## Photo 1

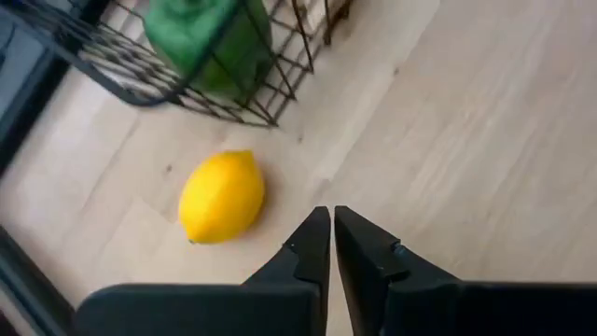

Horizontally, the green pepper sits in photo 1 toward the left.
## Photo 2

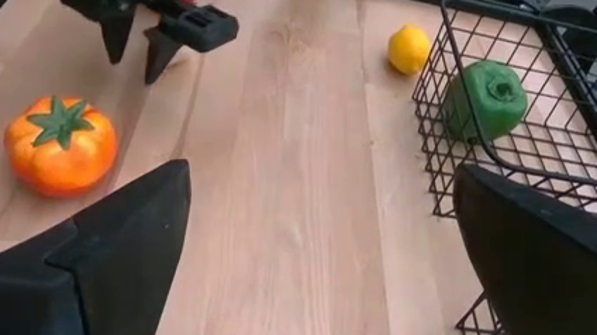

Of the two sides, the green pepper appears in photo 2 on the right.
